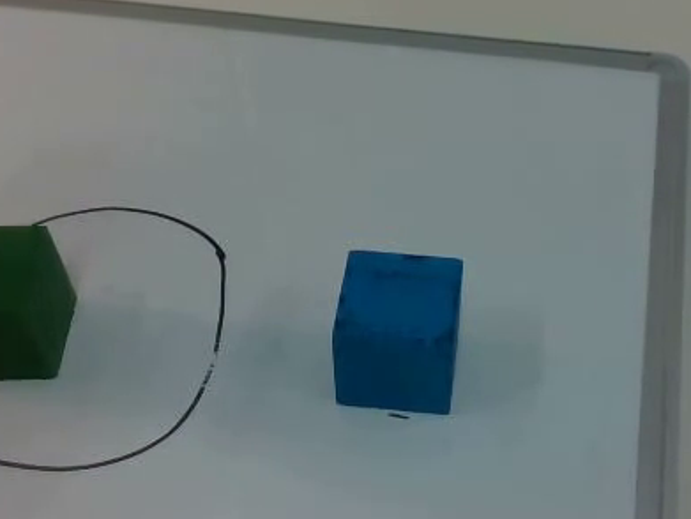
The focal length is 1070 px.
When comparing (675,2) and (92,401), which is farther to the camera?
(675,2)

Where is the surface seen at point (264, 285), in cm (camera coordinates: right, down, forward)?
(-3.9, 1.2, 52.1)

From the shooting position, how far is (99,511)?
1.444 ft

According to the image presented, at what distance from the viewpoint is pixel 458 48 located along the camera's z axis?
649 mm

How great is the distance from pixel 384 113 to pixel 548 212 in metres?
0.118

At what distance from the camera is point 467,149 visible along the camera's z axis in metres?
0.585

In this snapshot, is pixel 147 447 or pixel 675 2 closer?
pixel 147 447

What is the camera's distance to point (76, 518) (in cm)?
43.8

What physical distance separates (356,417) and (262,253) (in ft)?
0.368

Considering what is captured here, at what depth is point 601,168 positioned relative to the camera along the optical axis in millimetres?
567

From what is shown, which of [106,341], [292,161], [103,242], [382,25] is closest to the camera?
[106,341]

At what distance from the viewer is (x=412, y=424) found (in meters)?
0.458

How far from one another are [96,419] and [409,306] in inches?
5.75

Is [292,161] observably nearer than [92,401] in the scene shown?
No

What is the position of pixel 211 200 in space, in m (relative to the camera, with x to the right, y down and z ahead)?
(-0.069, -0.030, 0.567)

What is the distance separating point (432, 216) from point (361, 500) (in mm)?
171

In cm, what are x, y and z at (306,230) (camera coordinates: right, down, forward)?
(-1.9, -1.5, 54.7)

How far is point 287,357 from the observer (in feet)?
1.603

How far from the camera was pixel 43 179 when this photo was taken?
0.586m

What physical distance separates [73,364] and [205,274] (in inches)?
3.00

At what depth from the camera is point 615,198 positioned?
55.1cm

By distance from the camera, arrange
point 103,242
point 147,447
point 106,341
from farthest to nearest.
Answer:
point 103,242
point 106,341
point 147,447

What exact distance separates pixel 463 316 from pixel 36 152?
256 millimetres
